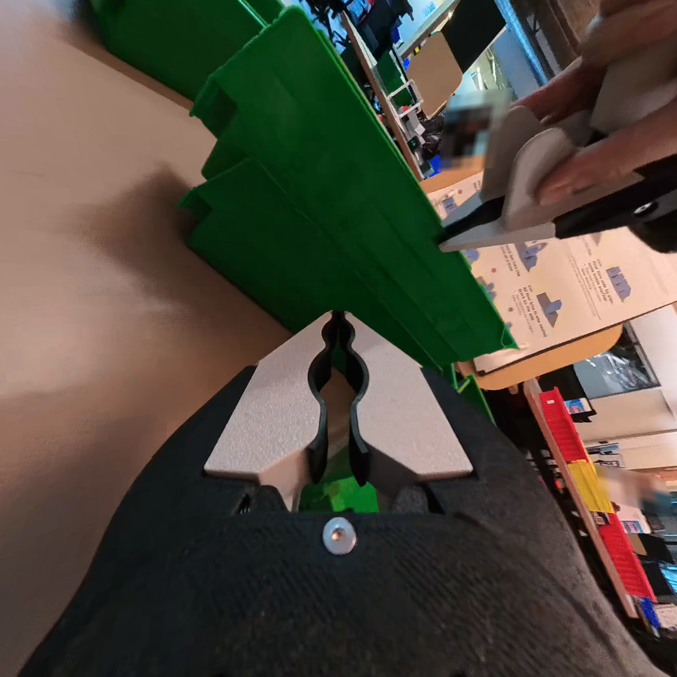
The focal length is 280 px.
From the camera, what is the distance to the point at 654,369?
4.931m

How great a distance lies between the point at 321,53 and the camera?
0.128 metres

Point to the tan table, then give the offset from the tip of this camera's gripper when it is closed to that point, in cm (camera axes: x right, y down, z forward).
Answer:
(91, 293), offset (-14.4, -1.2, 1.3)

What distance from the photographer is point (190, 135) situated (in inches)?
11.01

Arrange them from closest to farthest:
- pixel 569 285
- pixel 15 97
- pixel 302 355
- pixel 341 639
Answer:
1. pixel 341 639
2. pixel 302 355
3. pixel 15 97
4. pixel 569 285

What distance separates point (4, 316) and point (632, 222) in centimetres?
31.6

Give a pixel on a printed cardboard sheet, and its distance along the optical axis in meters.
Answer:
[549, 293], 0.417 meters

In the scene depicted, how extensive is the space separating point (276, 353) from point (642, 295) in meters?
0.555

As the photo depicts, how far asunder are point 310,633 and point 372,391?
54 millimetres

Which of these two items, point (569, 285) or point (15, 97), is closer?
point (15, 97)

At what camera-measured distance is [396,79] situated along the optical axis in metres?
1.878

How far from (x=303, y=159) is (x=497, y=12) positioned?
6.509 feet

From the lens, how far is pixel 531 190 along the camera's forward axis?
150 millimetres

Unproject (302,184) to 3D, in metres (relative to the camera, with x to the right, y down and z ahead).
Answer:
(-0.022, -0.095, 0.175)

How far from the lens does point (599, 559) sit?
4.887ft

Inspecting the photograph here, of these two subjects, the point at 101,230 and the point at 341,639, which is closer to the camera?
the point at 341,639

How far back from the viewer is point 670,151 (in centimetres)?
12.6

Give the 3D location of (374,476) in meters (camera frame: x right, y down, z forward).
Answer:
(0.009, 0.035, 0.073)

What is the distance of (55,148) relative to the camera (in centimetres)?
17.9
